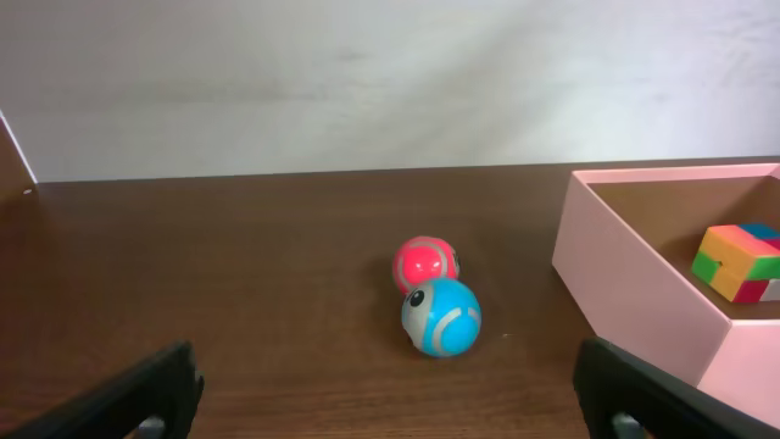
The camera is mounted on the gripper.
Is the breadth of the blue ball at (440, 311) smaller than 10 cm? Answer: Yep
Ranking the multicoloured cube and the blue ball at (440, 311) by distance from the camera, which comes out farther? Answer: multicoloured cube
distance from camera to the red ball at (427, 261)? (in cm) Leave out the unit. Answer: 32.8
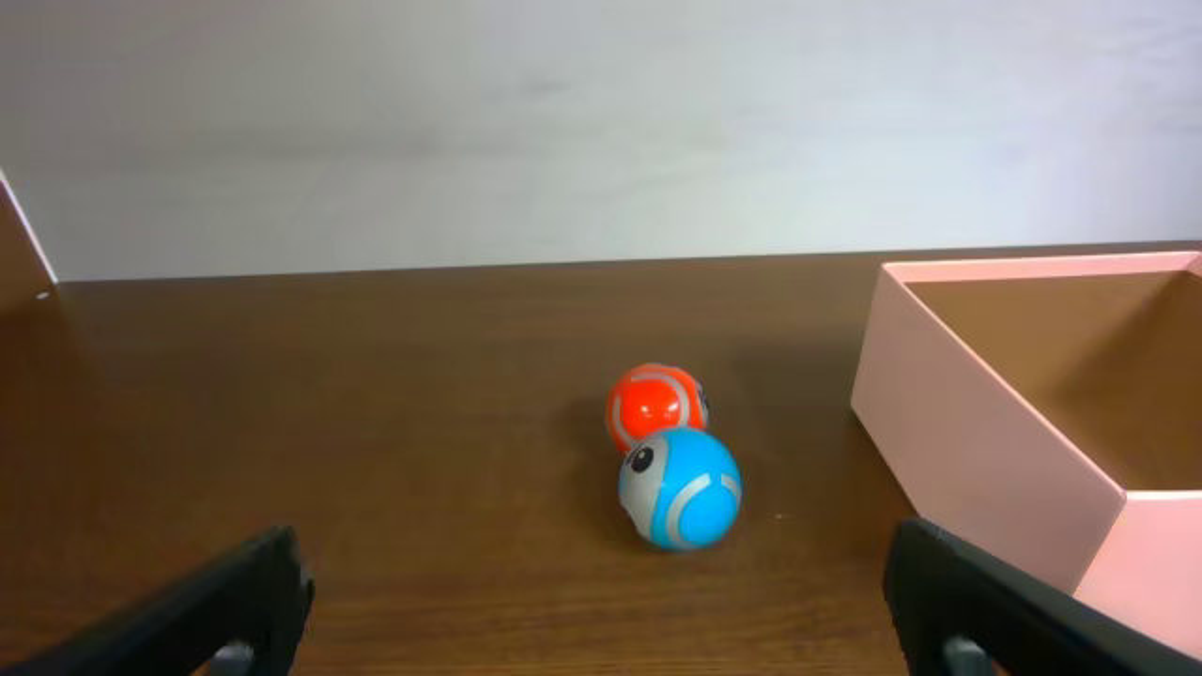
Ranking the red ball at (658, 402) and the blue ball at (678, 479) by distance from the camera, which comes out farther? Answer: red ball
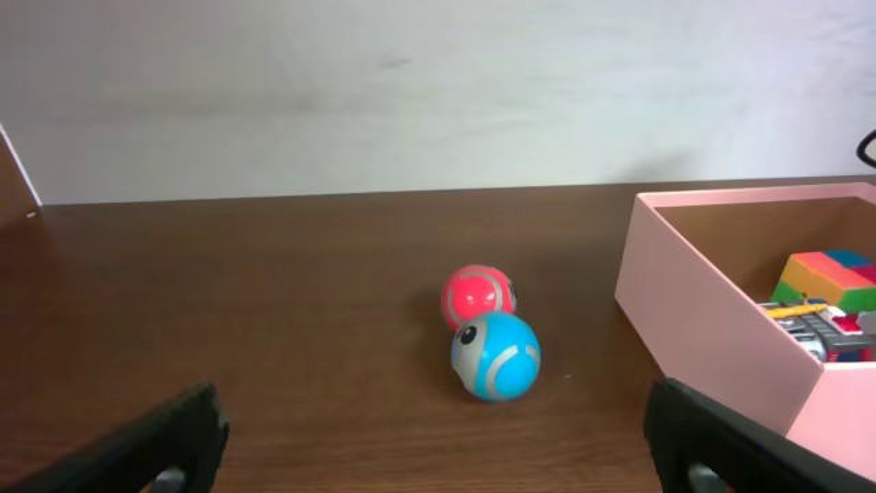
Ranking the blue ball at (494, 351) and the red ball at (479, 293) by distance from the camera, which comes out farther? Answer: red ball
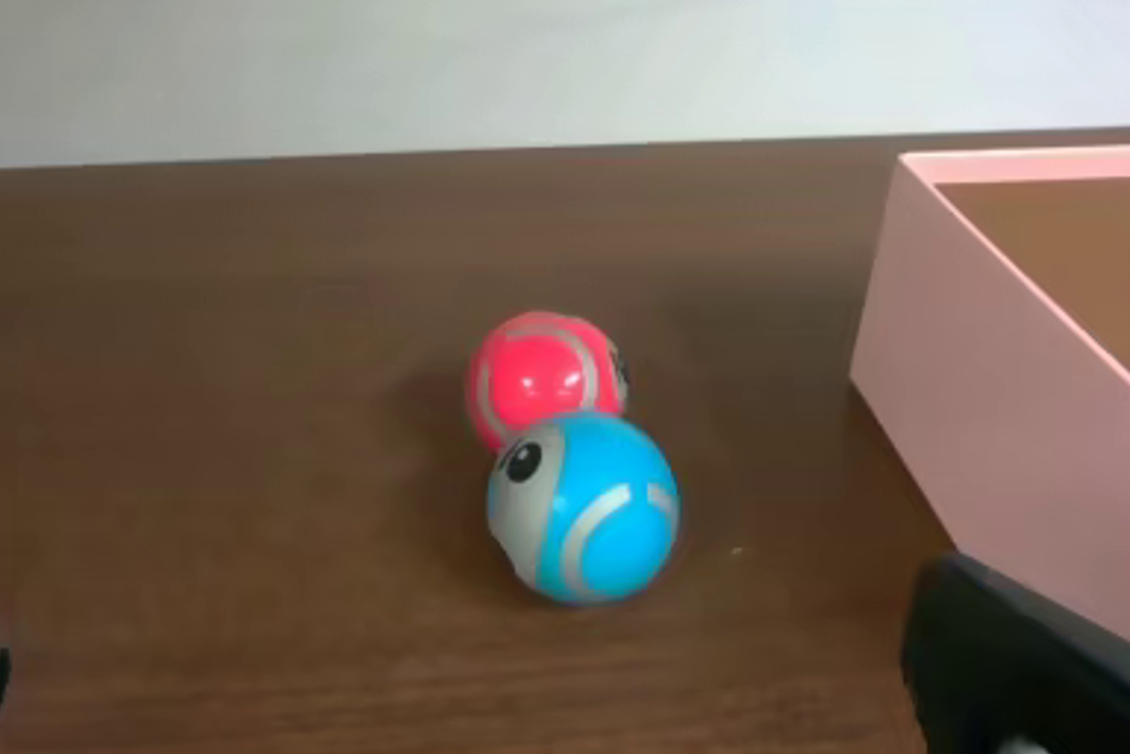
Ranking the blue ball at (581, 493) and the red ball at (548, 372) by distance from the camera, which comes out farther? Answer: red ball
